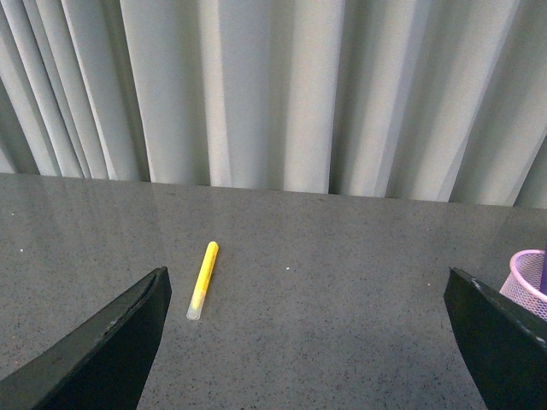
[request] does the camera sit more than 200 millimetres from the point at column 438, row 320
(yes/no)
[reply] Yes
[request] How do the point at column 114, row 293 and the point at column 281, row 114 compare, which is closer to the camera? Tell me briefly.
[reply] Pretty sure it's the point at column 114, row 293.
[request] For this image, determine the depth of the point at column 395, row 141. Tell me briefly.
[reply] Maybe 623 millimetres.
